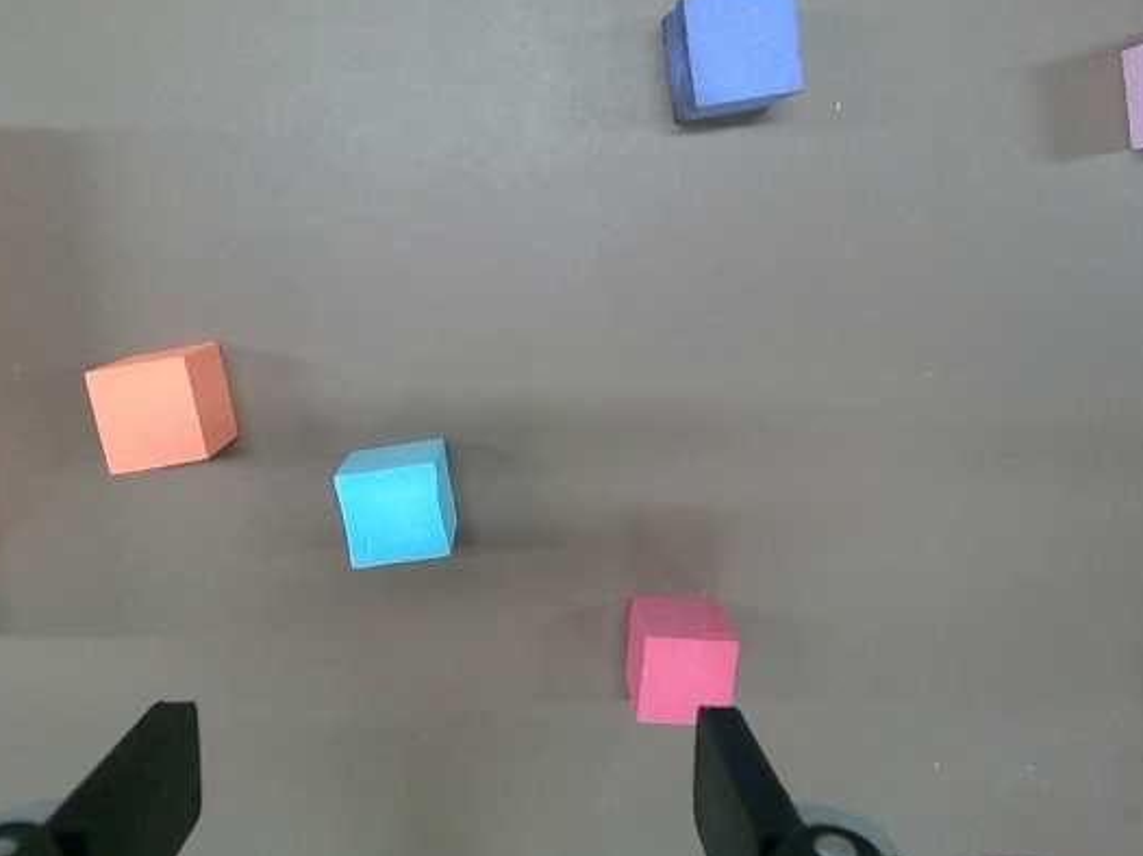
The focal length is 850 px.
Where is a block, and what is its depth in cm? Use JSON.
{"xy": [726, 38], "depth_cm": 44.4}
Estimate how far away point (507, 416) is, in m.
0.547
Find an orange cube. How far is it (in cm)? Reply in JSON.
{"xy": [161, 407], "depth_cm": 48.2}
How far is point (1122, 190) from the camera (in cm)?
51.5
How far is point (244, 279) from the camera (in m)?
0.529
